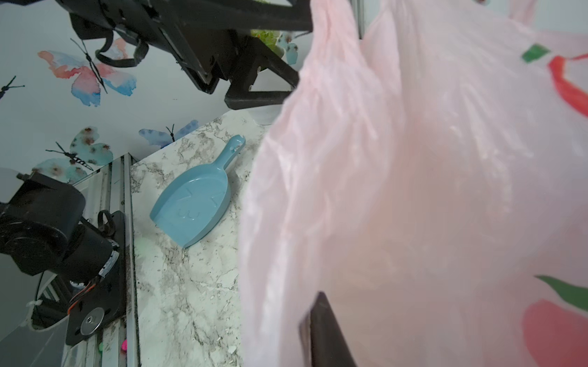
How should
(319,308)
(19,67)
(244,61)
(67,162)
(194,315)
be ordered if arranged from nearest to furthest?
(319,308) → (244,61) → (194,315) → (19,67) → (67,162)

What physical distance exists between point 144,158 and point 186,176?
19.4 cm

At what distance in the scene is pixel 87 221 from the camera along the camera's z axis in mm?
343

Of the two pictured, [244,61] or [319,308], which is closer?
[319,308]

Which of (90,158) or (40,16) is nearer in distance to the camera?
(40,16)

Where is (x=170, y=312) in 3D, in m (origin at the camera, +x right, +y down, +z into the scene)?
(-0.157, 0.152, 0.302)

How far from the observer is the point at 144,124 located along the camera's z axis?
0.572m

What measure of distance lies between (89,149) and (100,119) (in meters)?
0.072

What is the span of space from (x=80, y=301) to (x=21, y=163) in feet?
1.200

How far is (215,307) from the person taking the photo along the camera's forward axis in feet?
0.957

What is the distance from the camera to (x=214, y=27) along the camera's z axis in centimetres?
12.0

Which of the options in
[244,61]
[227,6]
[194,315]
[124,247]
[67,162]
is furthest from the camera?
[67,162]

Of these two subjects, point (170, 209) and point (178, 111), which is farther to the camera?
point (178, 111)

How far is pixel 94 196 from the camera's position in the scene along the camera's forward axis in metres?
0.500

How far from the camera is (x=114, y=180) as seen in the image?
20.55 inches

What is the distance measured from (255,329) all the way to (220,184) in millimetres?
354

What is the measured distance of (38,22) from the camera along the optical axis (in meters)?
0.404

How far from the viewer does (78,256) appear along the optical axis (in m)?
0.320

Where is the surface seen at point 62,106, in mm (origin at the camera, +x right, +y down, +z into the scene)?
(-476, -148, 474)

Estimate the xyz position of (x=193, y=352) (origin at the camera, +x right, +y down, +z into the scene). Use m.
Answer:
(-0.112, 0.175, 0.267)

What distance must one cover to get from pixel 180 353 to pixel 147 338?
53mm

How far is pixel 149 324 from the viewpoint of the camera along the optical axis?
0.300 metres

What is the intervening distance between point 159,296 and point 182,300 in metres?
0.037
